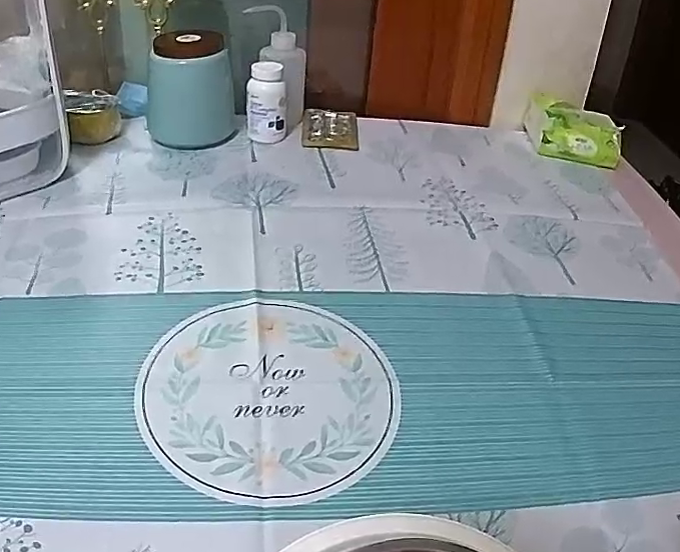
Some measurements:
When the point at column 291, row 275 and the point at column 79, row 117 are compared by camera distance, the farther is the point at column 79, row 117.
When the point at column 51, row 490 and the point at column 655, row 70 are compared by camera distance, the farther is the point at column 655, row 70.
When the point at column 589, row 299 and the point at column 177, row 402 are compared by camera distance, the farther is the point at column 589, row 299.
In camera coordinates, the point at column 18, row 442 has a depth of 0.39 m.
